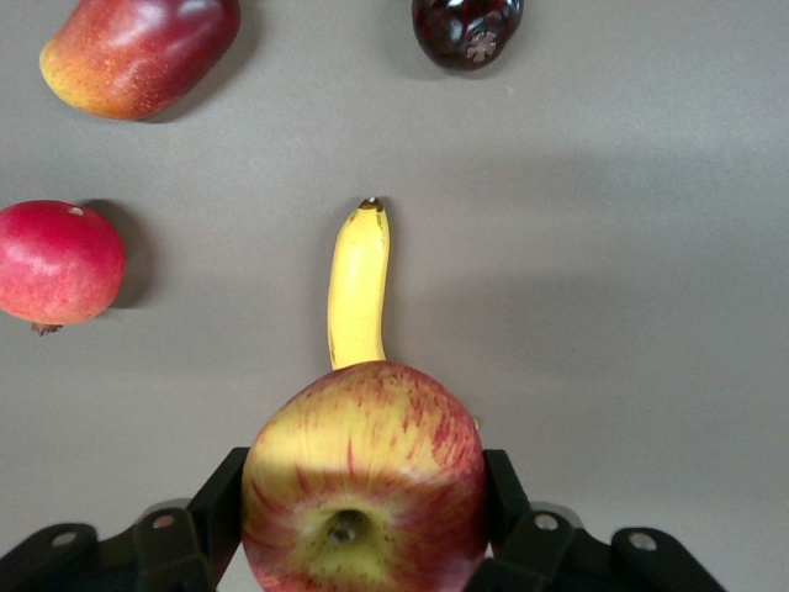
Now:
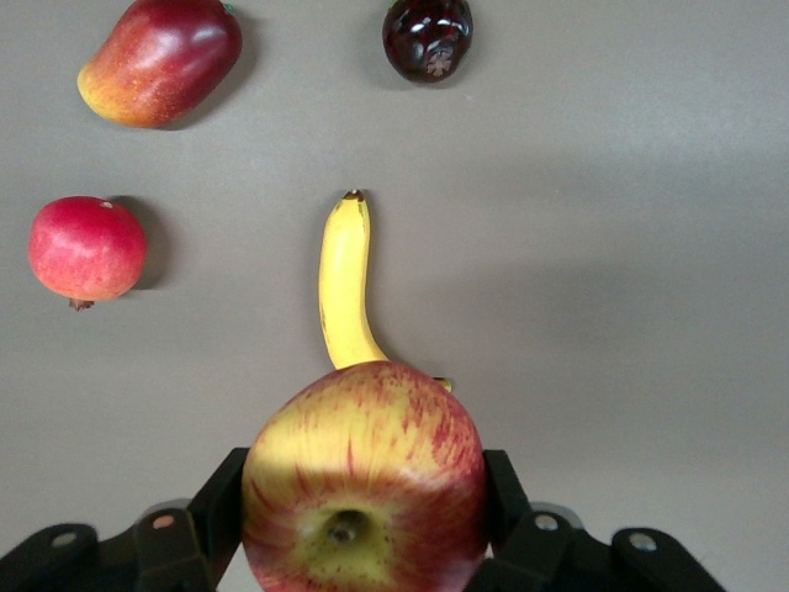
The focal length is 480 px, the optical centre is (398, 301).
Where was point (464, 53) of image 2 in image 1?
[511, 35]
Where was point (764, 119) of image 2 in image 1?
out of view
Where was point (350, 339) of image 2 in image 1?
hidden
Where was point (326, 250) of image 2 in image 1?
[337, 269]
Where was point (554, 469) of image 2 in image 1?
[591, 517]
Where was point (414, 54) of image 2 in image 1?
[452, 35]
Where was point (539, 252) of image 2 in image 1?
[585, 272]
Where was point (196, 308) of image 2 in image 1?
[184, 331]
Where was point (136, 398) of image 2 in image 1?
[114, 432]
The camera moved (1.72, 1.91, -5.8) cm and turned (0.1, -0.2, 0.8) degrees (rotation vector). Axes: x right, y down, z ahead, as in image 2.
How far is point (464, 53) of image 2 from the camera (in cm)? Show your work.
Same point in image 1: (511, 35)
Lens distortion: small
With the camera's turn undone = (511, 35) rotated by (-0.1, 0.2, -0.8) degrees = (509, 34)
Disparity in x = 509 - 464 = 45 px
Pixels from centre = 509 - 398 = 111 px
Depth = (focal length * move right - pixels from centre * move ahead) / disparity = (480 * 1.72 - 111 * (-5.8)) / 45 = (825.6 - (-643.8)) / 45 = 1469.4 / 45 = 32.7 cm
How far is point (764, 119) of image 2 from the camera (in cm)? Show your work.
Same point in image 1: out of view, so can't triangulate
Depth: about 36.3 cm
